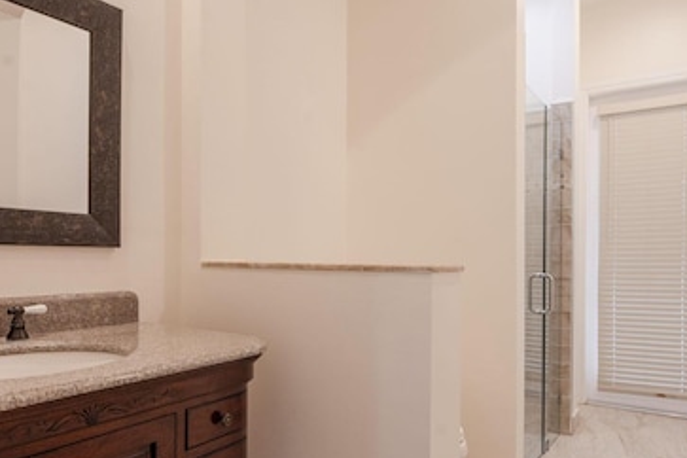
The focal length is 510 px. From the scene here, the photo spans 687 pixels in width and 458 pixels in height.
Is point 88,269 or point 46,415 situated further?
point 88,269

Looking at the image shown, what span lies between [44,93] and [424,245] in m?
1.80

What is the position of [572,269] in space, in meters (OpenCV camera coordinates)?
(1.44, 0.27, 3.49)

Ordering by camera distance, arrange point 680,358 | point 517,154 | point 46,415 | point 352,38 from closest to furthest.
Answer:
point 46,415, point 517,154, point 352,38, point 680,358

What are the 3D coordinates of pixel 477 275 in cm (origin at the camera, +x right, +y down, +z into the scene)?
(61, 23, 250)

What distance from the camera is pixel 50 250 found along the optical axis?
1.48m

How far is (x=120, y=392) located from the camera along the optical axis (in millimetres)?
1001

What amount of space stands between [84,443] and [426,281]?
889mm

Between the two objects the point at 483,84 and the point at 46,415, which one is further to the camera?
the point at 483,84

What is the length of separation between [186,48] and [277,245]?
89 centimetres

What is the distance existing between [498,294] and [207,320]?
1.38 m

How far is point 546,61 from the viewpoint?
3639mm

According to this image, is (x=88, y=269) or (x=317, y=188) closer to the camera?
(x=88, y=269)

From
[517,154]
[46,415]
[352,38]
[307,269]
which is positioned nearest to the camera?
[46,415]

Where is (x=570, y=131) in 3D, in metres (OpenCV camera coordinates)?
(1.42, -0.61, 3.50)

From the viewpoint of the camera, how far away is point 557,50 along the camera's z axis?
11.7 ft

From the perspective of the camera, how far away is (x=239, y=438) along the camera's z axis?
4.31 ft

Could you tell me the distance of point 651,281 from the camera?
4.15 m

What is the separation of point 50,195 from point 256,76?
3.56 feet

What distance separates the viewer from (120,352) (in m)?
1.23

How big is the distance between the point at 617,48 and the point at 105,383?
14.7ft

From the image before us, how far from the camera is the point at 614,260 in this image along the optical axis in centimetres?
425

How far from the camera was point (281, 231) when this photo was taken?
2.32 meters
